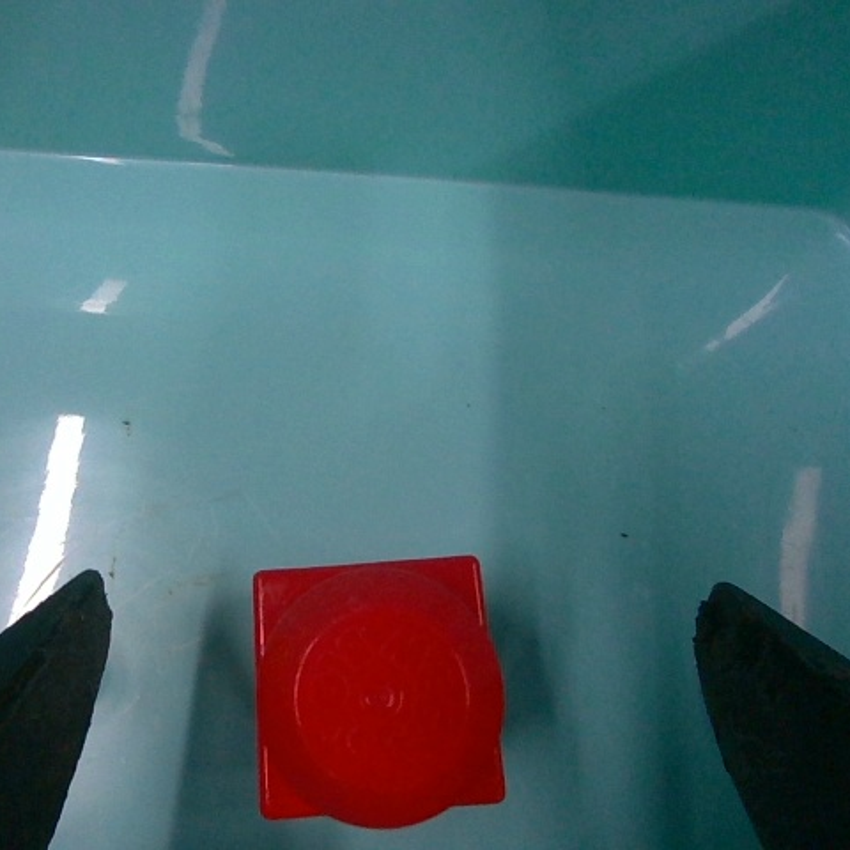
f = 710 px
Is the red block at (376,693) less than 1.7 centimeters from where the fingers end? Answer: No
